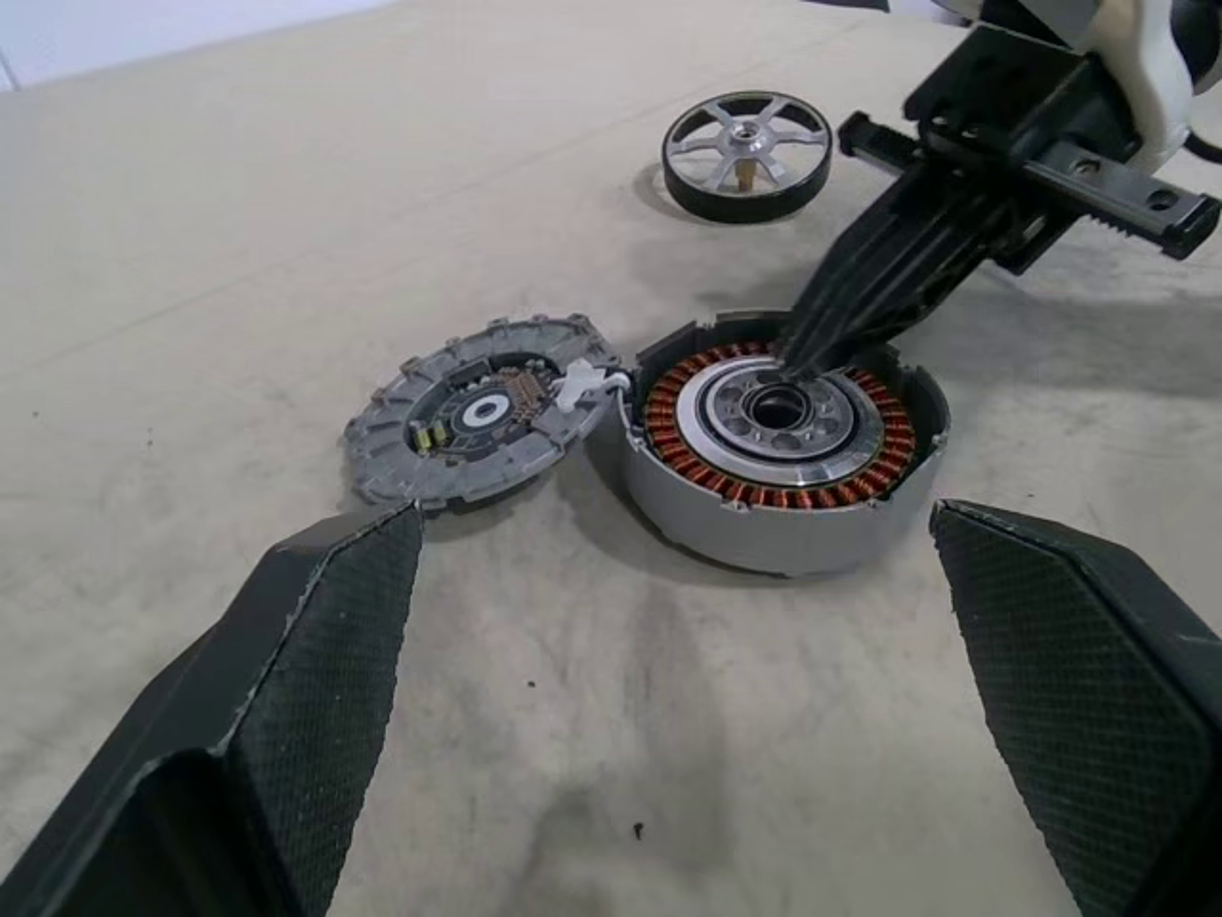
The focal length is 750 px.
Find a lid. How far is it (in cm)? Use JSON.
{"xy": [480, 405], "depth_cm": 24.2}
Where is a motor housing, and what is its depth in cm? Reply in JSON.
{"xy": [778, 442], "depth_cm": 20.1}
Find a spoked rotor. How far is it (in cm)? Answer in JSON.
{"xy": [745, 155], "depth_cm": 33.6}
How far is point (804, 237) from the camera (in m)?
0.336
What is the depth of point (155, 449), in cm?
25.2
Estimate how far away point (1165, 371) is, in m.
0.259
